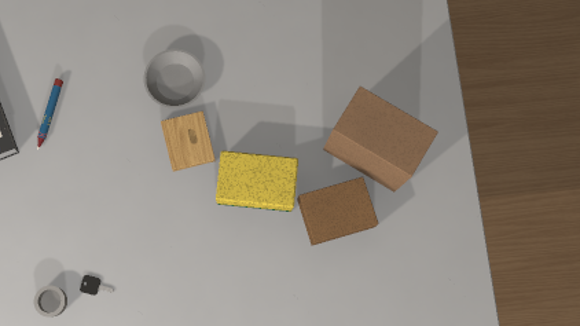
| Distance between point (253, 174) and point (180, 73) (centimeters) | 16.5 cm |
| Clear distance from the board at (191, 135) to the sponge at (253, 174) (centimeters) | 0.6 cm |
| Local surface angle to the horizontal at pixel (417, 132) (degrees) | 0 degrees |
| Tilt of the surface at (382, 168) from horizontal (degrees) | 89 degrees |
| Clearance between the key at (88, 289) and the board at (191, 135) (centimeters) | 15.7 cm |
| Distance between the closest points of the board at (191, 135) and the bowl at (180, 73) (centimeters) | 1.1 cm |
